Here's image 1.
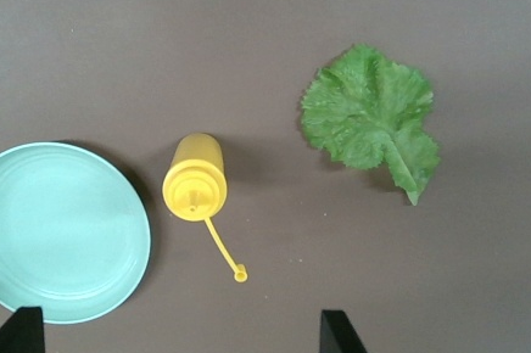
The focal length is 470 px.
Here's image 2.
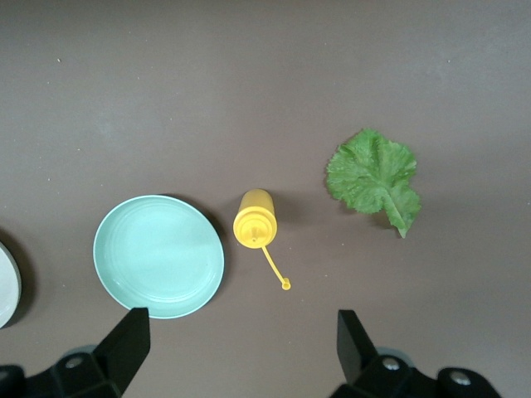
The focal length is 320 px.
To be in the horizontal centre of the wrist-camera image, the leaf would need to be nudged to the left.
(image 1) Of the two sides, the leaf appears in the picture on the right.
